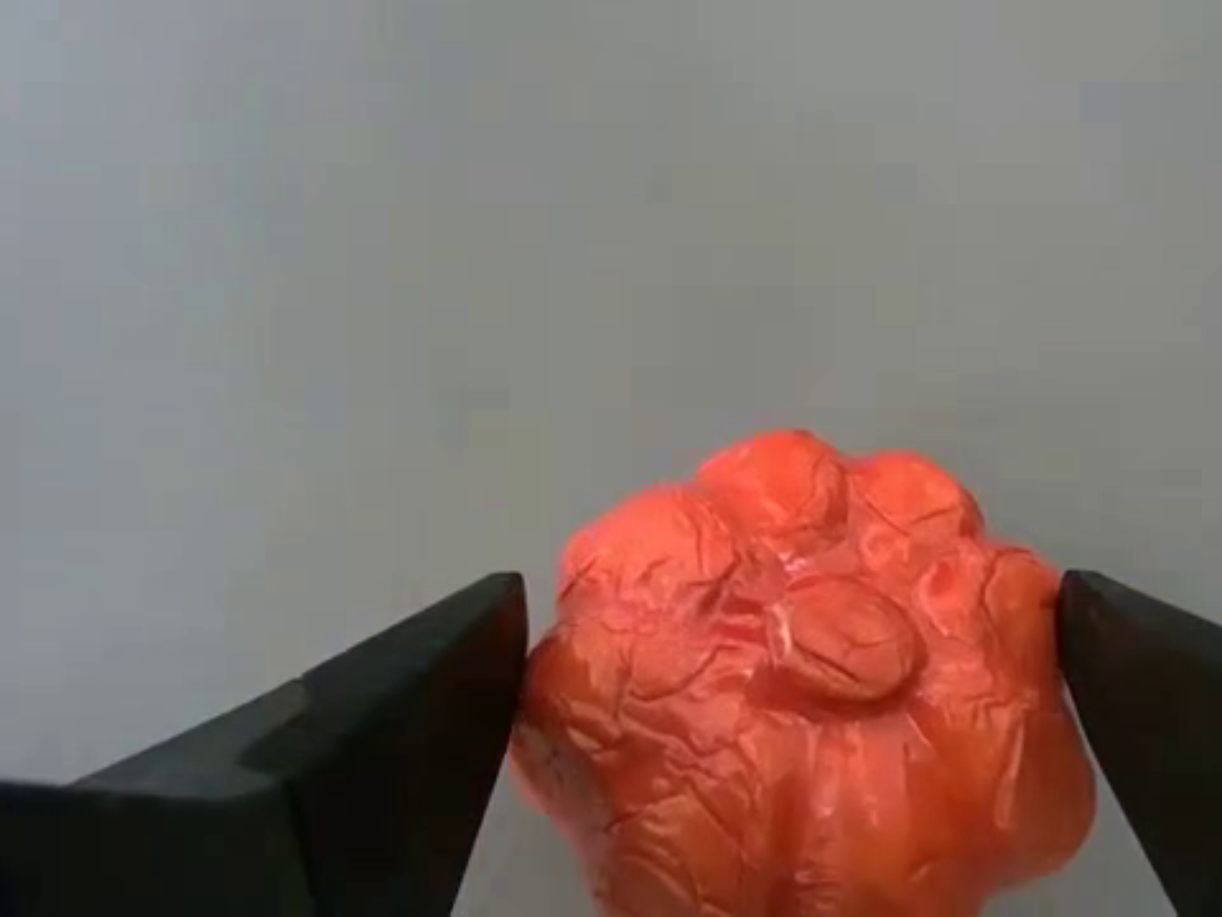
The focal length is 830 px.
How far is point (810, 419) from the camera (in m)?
0.16
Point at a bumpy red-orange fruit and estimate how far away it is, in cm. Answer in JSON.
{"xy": [800, 755], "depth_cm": 8.5}
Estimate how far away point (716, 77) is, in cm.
18.5
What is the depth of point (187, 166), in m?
0.16
